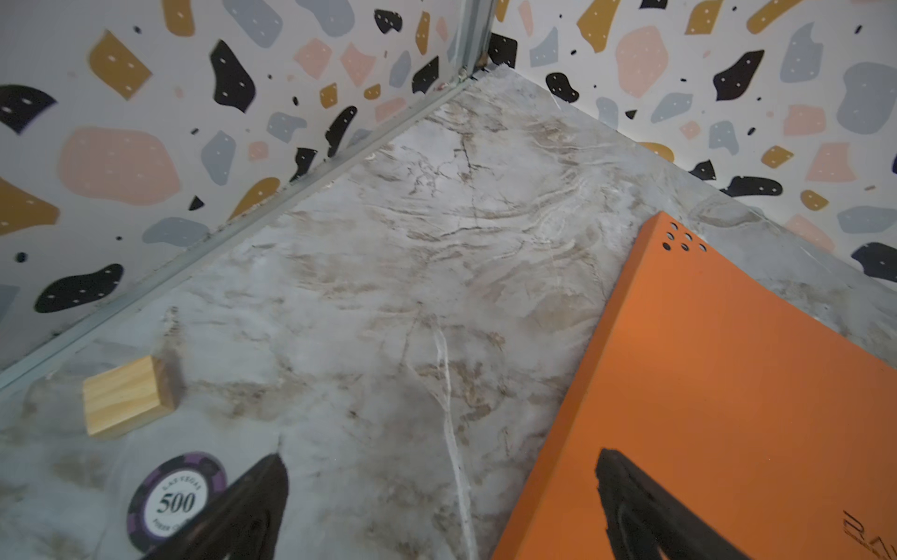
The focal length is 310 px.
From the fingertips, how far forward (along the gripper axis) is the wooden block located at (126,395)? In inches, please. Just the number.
2.6

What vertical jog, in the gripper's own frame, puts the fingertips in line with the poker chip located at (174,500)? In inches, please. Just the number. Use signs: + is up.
-2.6

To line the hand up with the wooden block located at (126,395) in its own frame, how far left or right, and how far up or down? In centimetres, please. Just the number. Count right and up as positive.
[-16.3, -2.9]

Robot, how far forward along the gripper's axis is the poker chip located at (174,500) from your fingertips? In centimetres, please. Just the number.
3.6

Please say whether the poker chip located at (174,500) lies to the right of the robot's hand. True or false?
false

